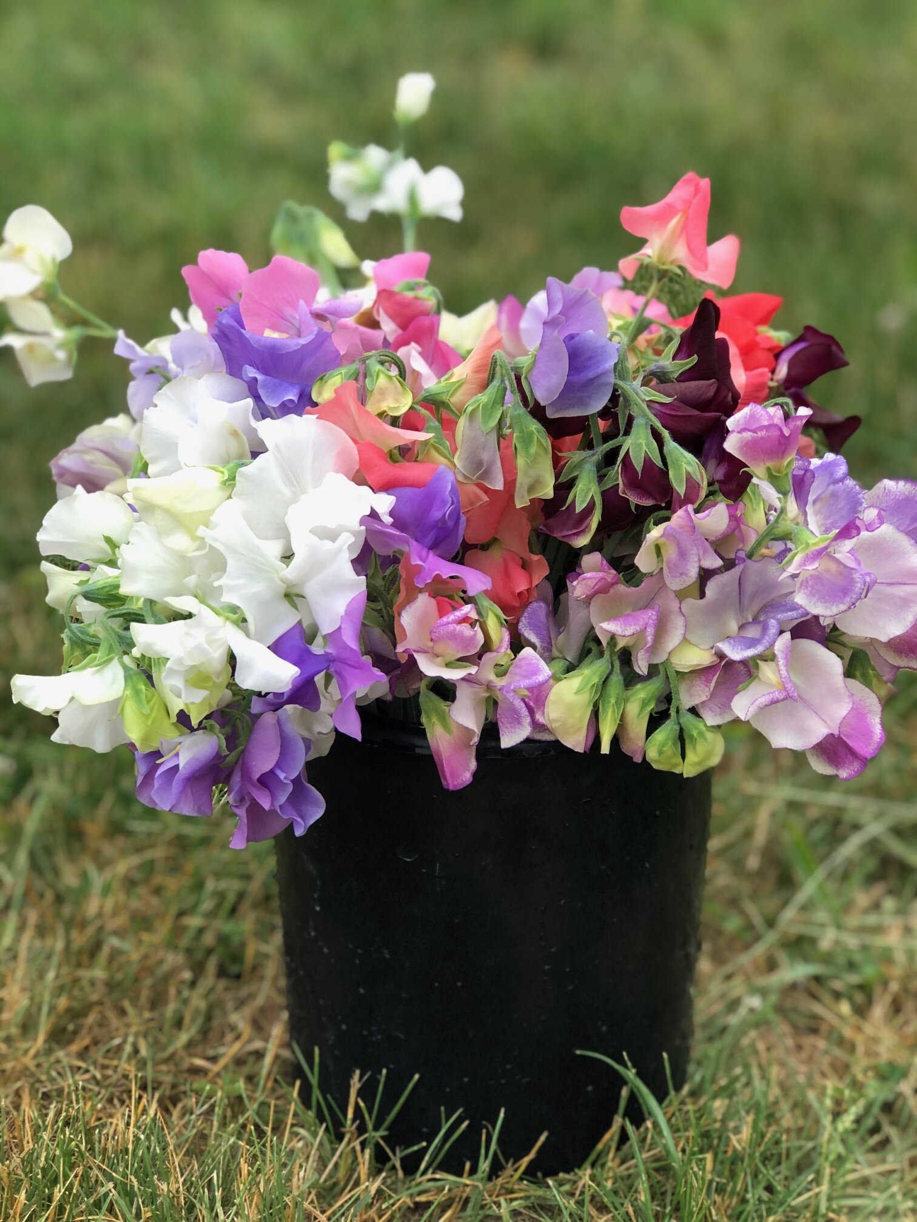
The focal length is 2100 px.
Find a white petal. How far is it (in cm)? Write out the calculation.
Pixel: (290, 470)
Endpoints: (245, 518), (334, 424)
Size in pixels = sqrt((334 - 245)**2 + (518 - 424)**2) = 129 px
Actual size ~ 4.1 cm
Depth = focal length * actual size / size in pixels = 2100 * 4.1 / 129 = 66.7 cm
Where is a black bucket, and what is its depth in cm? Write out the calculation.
Pixel: (493, 935)
Endpoints: (280, 884), (691, 982)
Size in pixels = sqrt((691 - 280)**2 + (982 - 884)**2) = 423 px
Actual size ~ 15.7 cm
Depth = focal length * actual size / size in pixels = 2100 * 15.7 / 423 = 77.9 cm
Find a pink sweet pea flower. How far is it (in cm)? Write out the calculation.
Pixel: (796, 694)
Endpoints: (758, 730), (839, 657)
Size in pixels = sqrt((839 - 758)**2 + (730 - 657)**2) = 109 px
Actual size ~ 3.5 cm
Depth = focal length * actual size / size in pixels = 2100 * 3.5 / 109 = 67.4 cm
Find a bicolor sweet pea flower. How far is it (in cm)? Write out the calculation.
Pixel: (570, 351)
Endpoints: (559, 280), (578, 414)
Size in pixels = sqrt((578 - 559)**2 + (414 - 280)**2) = 135 px
Actual size ~ 4.4 cm
Depth = focal length * actual size / size in pixels = 2100 * 4.4 / 135 = 68.4 cm
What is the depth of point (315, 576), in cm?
64.4
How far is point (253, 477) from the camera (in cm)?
65.2
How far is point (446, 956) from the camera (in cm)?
76.9
